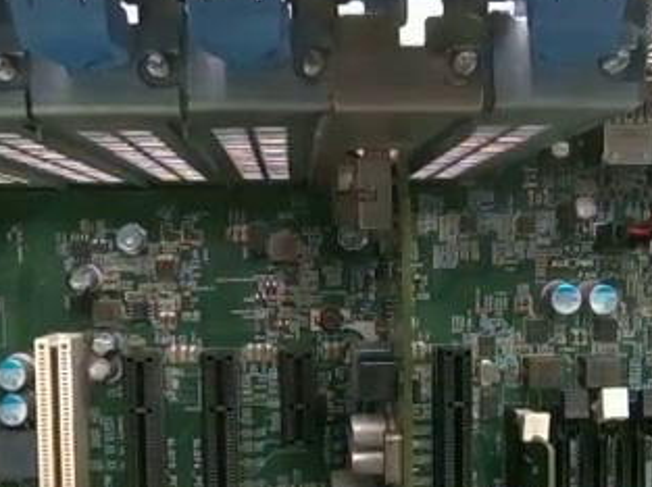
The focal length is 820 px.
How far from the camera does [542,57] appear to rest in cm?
10.8

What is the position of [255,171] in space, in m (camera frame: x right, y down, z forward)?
(-0.016, -0.016, 0.188)

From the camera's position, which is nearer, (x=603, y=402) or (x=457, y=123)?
(x=457, y=123)

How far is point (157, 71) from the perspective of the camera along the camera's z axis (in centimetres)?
11.1

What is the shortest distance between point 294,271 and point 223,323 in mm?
24

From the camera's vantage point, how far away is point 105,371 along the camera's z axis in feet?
0.675

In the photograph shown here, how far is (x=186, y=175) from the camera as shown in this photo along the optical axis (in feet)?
0.638

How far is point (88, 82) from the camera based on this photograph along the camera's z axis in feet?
0.362

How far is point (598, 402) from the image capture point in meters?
0.207

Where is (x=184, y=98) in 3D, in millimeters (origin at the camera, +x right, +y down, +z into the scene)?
(-19, -20, 113)

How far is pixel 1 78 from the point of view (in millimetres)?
109

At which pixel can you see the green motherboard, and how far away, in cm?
[221,286], 21.9 cm

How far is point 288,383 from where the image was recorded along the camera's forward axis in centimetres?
21.1

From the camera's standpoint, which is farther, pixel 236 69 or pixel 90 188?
pixel 90 188

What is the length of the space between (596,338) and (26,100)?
166mm

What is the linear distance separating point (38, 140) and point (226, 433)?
0.351 ft

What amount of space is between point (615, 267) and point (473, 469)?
0.220ft

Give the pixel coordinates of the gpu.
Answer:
(400, 411)
